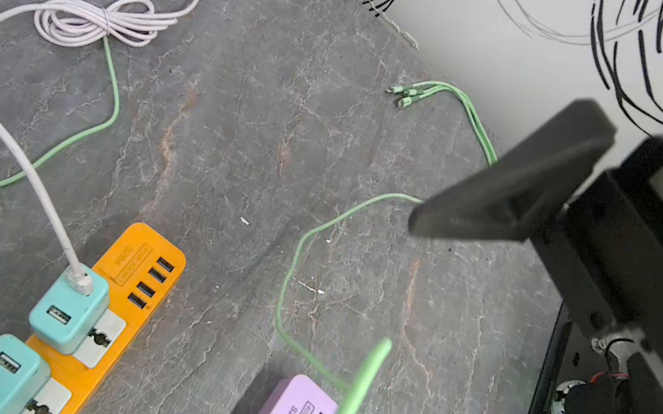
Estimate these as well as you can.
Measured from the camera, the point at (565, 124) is 177 millimetres away.
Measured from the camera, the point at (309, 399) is 316 millimetres away.
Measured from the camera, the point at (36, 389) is 228 millimetres away.
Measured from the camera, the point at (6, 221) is 298 millimetres away.
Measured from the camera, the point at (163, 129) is 385 millimetres away.
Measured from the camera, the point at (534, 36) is 575 millimetres away.
